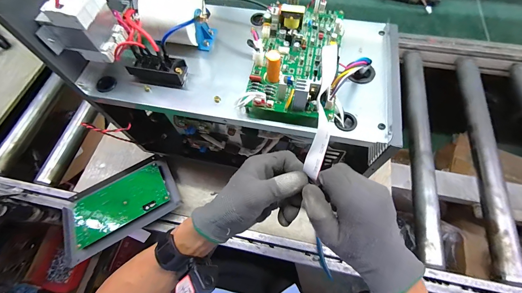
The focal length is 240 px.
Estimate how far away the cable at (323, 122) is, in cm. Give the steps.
Opposite edges: (334, 43), (311, 179)
True size ~ 15.5 cm
Size in pixels = sqrt((334 - 311)**2 + (179 - 43)**2) = 138 px
Distance from the camera = focal length * true size / size in pixels = 240 * 15.5 / 138 = 27.0 cm
